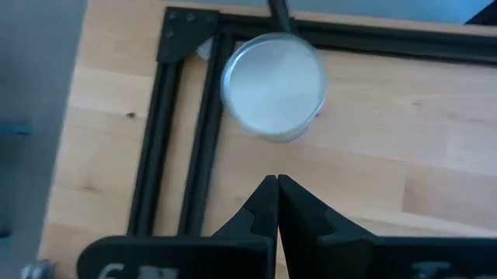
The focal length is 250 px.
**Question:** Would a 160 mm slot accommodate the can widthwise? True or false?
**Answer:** true

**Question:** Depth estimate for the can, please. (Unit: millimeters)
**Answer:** 169 mm

